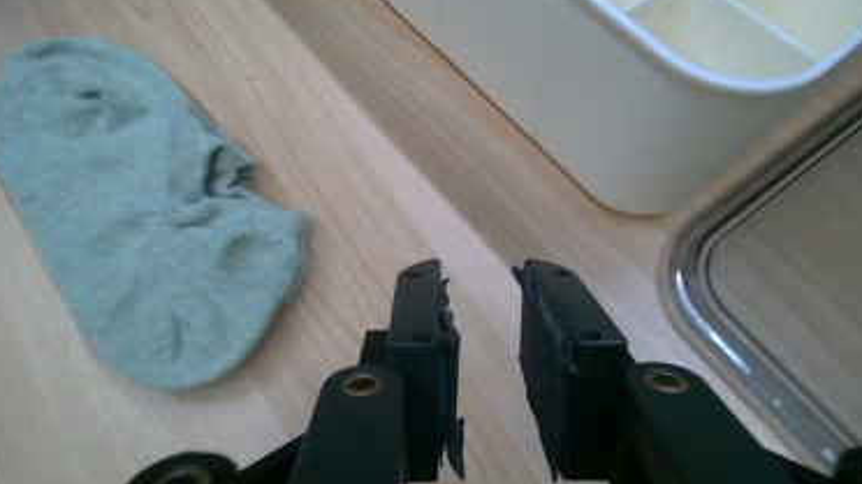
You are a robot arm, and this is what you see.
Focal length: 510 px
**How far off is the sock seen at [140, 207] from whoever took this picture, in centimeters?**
About 19.1 cm.

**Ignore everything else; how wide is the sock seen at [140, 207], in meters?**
It measures about 0.080 m.

